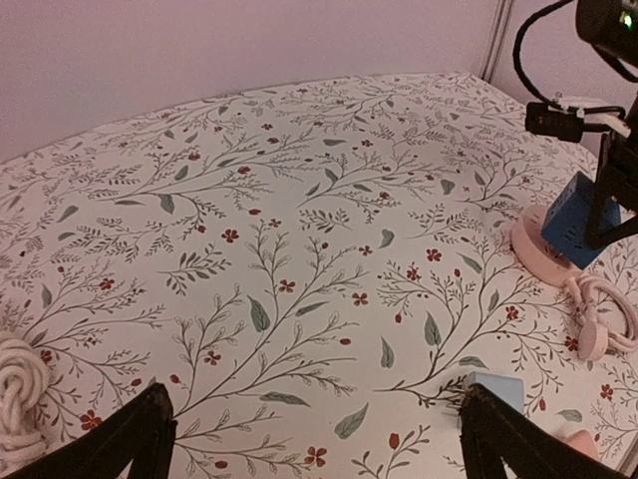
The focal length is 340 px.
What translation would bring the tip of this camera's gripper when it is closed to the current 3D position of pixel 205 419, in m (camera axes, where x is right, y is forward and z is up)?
(-0.076, 0.110, -0.075)

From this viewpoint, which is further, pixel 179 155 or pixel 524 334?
pixel 179 155

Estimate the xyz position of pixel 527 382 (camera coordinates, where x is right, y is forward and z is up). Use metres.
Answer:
(0.177, 0.228, -0.123)

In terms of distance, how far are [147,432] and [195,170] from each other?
1.158 ft

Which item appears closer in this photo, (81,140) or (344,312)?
(344,312)

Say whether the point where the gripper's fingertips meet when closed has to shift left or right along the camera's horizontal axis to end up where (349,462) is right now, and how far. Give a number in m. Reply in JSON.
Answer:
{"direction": "right", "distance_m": 0.022}

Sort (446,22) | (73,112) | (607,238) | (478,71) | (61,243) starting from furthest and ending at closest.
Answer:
(478,71) → (446,22) → (73,112) → (61,243) → (607,238)

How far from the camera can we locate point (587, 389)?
218 mm

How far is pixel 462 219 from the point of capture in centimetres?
35.9

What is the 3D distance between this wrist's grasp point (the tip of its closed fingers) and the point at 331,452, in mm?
137

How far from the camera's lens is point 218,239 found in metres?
0.316

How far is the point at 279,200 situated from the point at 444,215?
18.2cm

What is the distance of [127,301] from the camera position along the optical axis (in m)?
0.260

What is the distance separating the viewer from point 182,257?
297 mm

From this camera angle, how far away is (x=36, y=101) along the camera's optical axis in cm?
37.5

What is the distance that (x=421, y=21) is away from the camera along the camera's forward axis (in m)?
0.599

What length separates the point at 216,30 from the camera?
45.5 cm

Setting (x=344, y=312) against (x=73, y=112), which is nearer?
(x=344, y=312)

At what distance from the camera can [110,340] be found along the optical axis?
0.233 metres

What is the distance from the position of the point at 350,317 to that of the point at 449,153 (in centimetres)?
30.9

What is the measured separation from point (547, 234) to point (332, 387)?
239mm

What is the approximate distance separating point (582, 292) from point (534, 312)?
0.211 ft

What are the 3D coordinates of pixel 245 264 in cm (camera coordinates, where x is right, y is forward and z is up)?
(-6.2, 29.8, -2.7)

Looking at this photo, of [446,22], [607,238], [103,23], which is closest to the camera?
[607,238]

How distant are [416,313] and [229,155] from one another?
0.290 m

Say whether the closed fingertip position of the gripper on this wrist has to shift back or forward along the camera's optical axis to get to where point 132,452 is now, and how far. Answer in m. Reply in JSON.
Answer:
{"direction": "back", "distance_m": 0.026}

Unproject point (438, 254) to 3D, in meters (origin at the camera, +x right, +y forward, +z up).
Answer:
(0.120, 0.320, -0.020)
